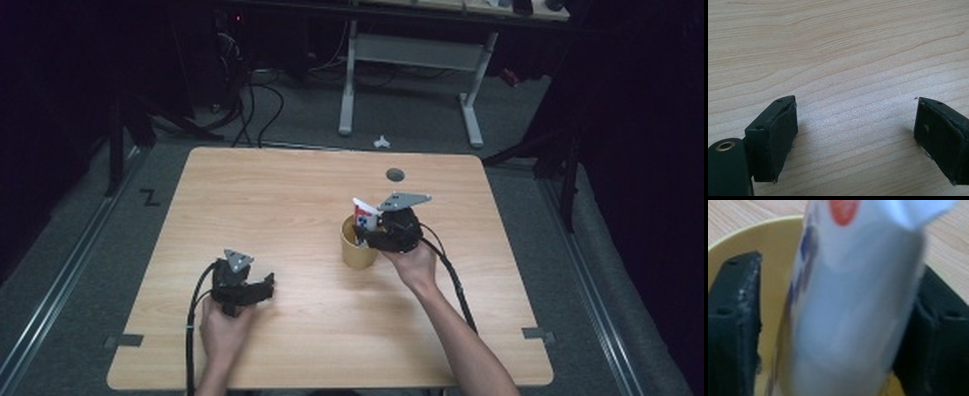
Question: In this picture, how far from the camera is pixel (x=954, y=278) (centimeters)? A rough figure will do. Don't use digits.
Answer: Twenty-four centimetres

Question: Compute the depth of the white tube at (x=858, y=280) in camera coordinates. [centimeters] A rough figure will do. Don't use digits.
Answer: Seven centimetres

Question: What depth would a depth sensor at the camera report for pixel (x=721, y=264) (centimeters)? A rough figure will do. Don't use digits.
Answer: Ten centimetres

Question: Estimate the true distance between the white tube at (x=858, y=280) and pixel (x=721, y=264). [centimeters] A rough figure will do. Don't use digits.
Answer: Five centimetres

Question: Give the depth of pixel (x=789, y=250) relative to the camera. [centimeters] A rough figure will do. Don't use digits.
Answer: Twelve centimetres

